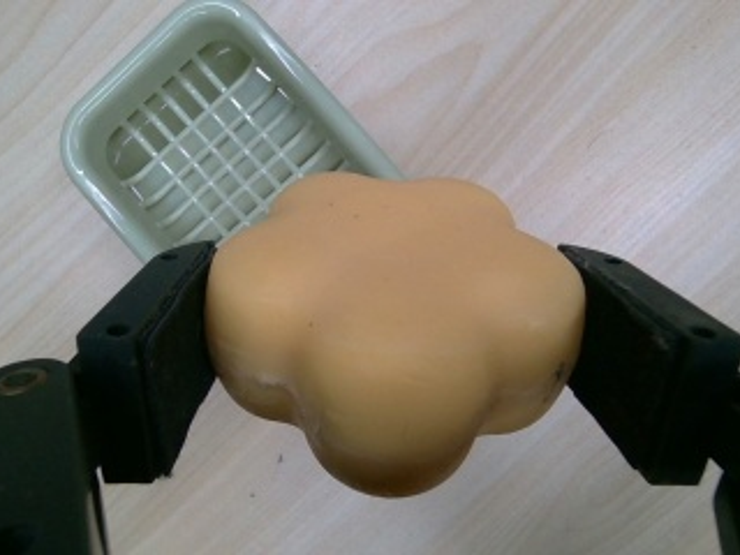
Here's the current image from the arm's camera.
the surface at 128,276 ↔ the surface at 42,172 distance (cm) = 5.4
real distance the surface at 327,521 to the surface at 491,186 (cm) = 15.2
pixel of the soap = 394,322
